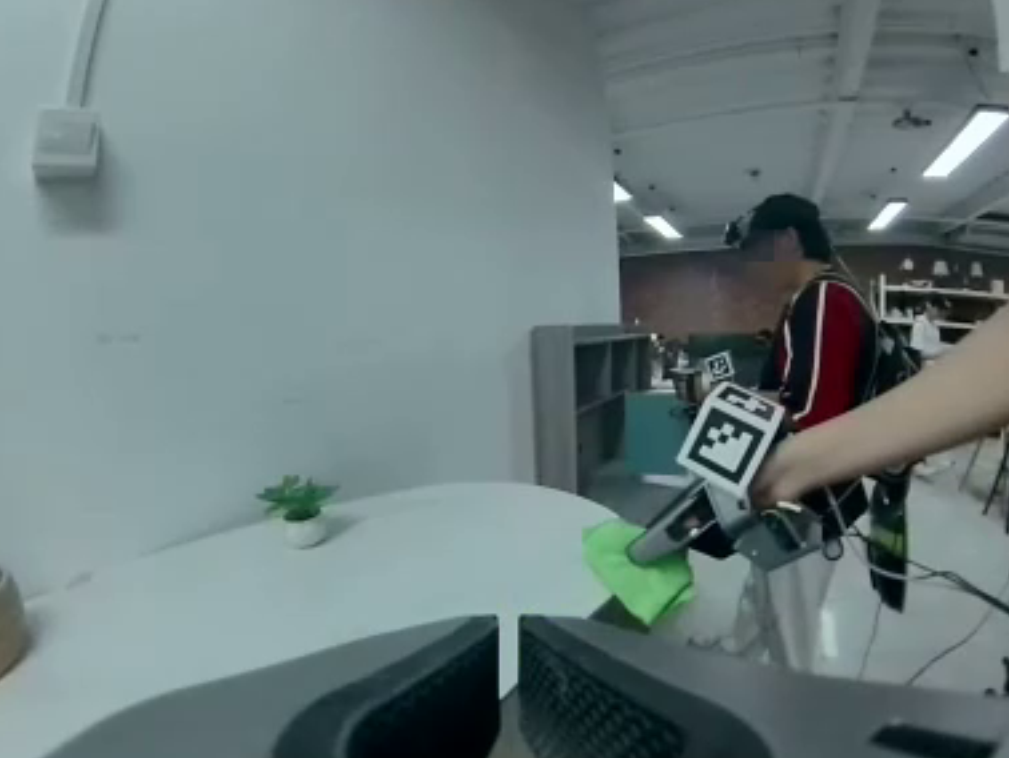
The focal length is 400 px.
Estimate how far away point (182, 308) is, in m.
0.50
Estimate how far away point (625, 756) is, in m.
0.06
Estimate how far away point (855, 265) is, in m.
3.95
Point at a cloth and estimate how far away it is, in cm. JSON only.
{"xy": [636, 577], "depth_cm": 39.0}
